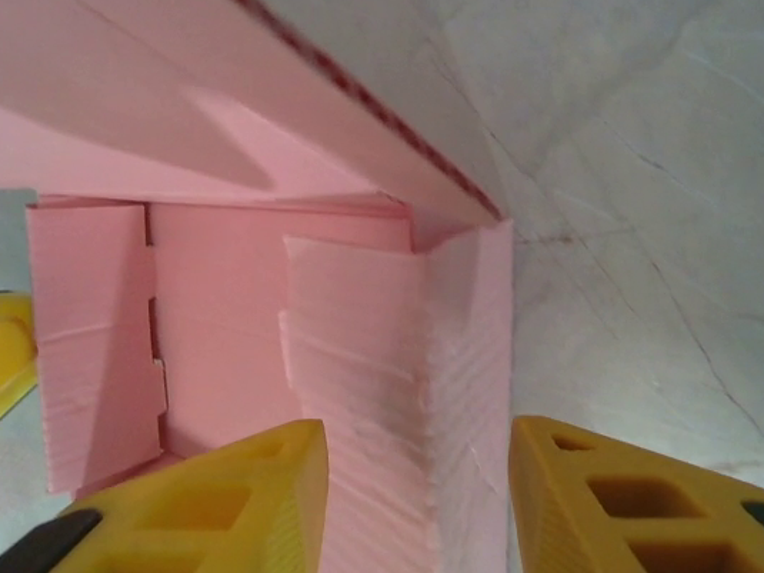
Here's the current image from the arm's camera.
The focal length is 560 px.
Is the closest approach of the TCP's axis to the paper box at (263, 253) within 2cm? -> no
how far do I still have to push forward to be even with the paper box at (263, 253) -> approx. 3.4in
